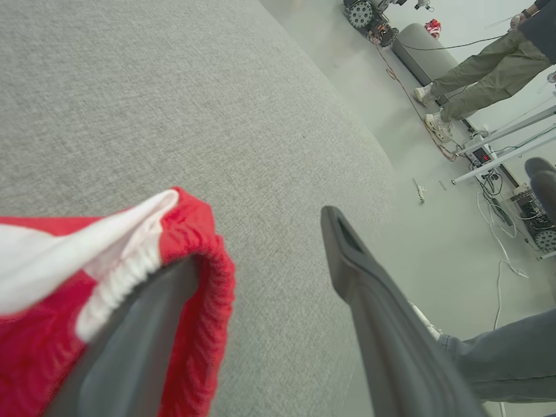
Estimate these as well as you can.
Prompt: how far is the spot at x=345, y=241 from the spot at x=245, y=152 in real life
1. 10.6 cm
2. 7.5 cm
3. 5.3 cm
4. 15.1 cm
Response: 1

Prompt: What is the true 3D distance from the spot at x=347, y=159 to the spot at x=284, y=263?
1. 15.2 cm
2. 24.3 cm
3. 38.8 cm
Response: 1

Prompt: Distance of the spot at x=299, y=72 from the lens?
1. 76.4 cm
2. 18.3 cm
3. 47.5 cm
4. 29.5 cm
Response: 4

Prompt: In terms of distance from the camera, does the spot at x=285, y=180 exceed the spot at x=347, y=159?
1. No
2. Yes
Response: 1

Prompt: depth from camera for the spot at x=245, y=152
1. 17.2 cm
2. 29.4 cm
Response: 1

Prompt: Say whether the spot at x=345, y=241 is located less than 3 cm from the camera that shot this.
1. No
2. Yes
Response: 1

